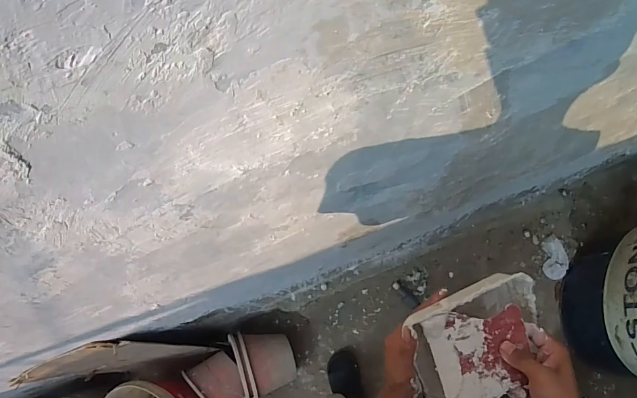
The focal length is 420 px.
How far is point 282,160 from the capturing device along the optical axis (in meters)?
0.417

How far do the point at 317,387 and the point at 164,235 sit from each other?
1.116 meters

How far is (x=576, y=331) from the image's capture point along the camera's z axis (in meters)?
1.350

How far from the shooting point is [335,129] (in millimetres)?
398

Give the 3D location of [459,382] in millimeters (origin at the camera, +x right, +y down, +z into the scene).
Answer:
(142, 184, 374)

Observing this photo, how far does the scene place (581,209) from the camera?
1494 mm

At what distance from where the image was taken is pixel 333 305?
56.14 inches

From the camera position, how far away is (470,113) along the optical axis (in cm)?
47.4

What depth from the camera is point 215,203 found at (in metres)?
0.445

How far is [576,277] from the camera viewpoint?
4.675 ft

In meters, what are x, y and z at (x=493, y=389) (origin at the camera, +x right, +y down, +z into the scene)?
(0.180, 0.193, 0.367)

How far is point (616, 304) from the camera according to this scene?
39.52 inches

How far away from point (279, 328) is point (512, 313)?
1.156 m

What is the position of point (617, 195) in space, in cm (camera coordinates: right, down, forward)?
(130.1, -7.3, 149.0)

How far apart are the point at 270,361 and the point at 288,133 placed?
105.6 centimetres
